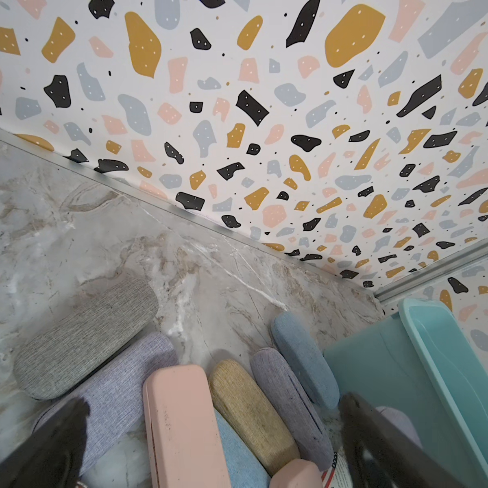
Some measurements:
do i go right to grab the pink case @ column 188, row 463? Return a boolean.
False
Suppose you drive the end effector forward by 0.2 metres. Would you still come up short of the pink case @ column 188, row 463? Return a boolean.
False
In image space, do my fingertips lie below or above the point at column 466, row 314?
Below
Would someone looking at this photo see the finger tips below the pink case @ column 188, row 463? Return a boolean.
False
